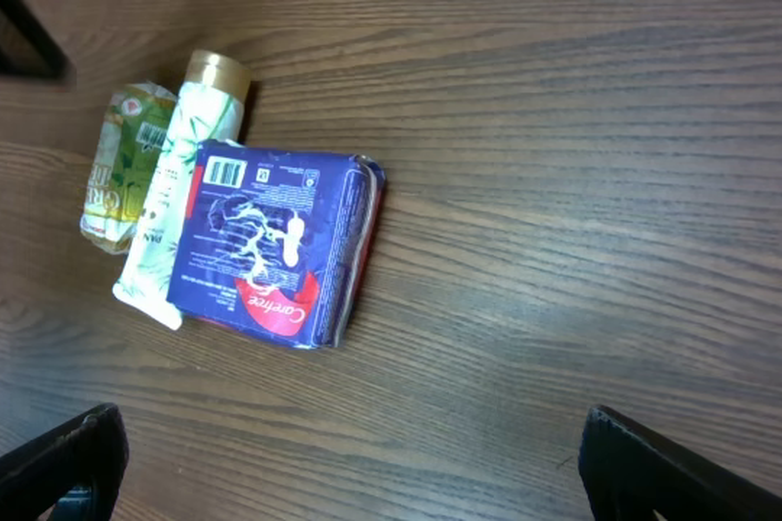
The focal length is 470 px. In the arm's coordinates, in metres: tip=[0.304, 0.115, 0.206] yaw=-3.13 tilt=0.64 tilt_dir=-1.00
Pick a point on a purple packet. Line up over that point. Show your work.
Purple packet: at (283, 204)
Going straight down, the gripper lands at: (479, 348)
Error right in the image ≈ -0.110 m
Error up in the image ≈ 0.088 m
Image right, in the arm's axes = (cos(yaw), sin(yaw)) = (cos(-3.13), sin(-3.13)) = (-1.000, -0.012)
Image up, in the arm's axes = (-sin(yaw), cos(yaw)) = (0.012, -1.000)
Move = error right × image right + error up × image up = -0.110 × (-1.000, -0.012) + 0.088 × (0.012, -1.000) = (0.111, -0.087) m
Target = tip + move = (0.304, 0.115) + (0.111, -0.087) = (0.415, 0.028) m
Distance to move = √(0.111² + (-0.087)²) = 0.141 m
Lined up before moving (within 0.02 m)? 0.141 ≥ 0.02, so no
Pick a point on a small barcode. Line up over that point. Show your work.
Small barcode: at (225, 172)
Going straight down, the gripper lands at: (479, 348)
Error right in the image ≈ -0.154 m
Error up in the image ≈ 0.114 m
Image right, in the arm's axes = (cos(yaw), sin(yaw)) = (cos(-3.13), sin(-3.13)) = (-1.000, -0.012)
Image up, in the arm's axes = (-sin(yaw), cos(yaw)) = (0.012, -1.000)
Move = error right × image right + error up × image up = -0.154 × (-1.000, -0.012) + 0.114 × (0.012, -1.000) = (0.155, -0.112) m
Target = tip + move = (0.304, 0.115) + (0.155, -0.112) = (0.459, 0.003) m
Distance to move = √(0.155² + (-0.112)²) = 0.191 m
Lined up before moving (within 0.02 m)? 0.191 ≥ 0.02, so no
